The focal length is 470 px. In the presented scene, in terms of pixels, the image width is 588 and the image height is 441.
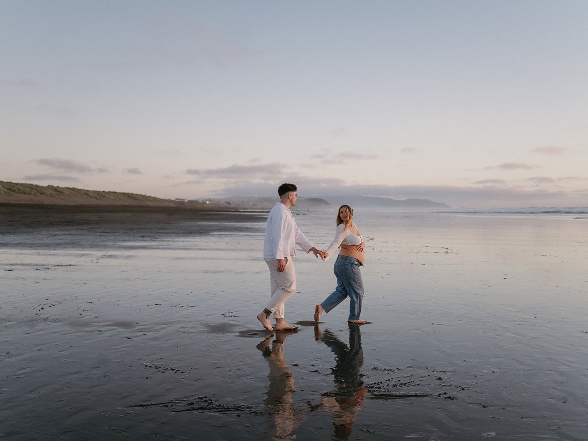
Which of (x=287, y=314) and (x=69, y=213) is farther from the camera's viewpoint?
(x=69, y=213)

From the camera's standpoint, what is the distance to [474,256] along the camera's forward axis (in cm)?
1588

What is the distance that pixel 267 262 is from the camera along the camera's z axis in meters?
7.35

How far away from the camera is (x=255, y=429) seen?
12.9 feet

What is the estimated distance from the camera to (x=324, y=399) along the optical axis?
4.58 metres

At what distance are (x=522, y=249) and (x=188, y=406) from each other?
56.4 ft

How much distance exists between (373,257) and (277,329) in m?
9.09

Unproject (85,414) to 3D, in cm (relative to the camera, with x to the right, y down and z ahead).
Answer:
(-184, 172, 415)

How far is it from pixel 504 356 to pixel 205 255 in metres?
11.6

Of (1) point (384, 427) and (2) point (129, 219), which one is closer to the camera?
(1) point (384, 427)

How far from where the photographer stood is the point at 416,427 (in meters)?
4.01

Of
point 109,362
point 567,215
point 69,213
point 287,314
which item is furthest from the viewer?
point 567,215

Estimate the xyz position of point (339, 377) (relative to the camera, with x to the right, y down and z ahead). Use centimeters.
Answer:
(50, 173, 517)

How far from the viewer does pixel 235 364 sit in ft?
18.4

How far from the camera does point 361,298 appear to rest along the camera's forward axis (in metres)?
7.76

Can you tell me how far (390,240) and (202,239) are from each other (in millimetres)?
8956

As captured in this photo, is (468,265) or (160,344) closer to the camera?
(160,344)

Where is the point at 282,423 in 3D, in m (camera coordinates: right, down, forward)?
(-0.10, 1.75, 4.04)

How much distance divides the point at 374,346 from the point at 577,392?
238cm

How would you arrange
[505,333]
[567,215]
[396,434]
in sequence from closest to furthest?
1. [396,434]
2. [505,333]
3. [567,215]

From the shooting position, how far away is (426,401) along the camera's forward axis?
452 centimetres

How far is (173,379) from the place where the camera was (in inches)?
197

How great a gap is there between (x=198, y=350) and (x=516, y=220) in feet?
157
